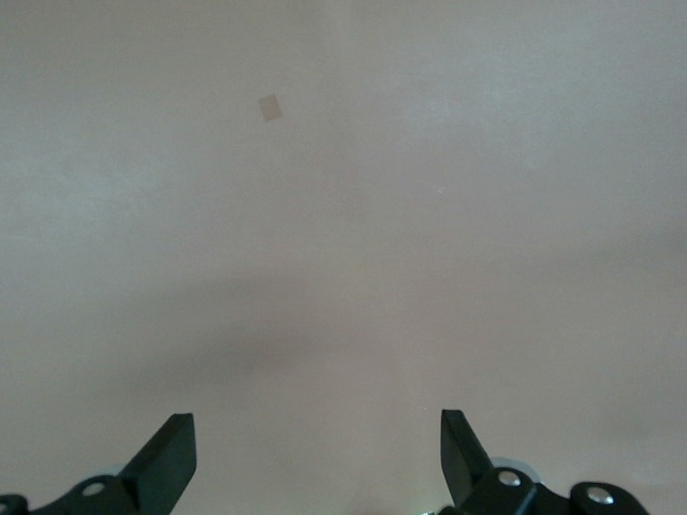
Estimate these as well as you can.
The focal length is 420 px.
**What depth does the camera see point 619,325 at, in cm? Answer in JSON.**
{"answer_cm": 58.7}

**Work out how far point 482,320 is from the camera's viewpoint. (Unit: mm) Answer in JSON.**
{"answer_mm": 586}

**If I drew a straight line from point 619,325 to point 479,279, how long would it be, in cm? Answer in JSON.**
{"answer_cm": 21.6}

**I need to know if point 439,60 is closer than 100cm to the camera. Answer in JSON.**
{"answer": true}

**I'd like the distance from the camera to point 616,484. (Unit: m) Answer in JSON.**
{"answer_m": 0.641}

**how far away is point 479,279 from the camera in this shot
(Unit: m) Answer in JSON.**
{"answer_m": 0.574}

